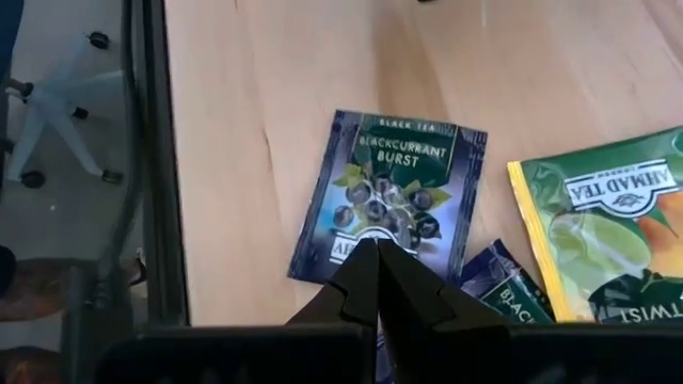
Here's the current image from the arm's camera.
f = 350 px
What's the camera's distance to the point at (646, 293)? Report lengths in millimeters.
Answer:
around 106 mm
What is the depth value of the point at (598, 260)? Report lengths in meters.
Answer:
around 0.111 m
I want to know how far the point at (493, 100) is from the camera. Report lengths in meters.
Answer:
around 0.136 m
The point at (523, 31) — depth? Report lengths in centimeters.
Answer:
around 14.0 cm
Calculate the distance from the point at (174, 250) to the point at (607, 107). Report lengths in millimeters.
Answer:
around 184 mm
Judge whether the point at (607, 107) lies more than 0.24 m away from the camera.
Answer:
no
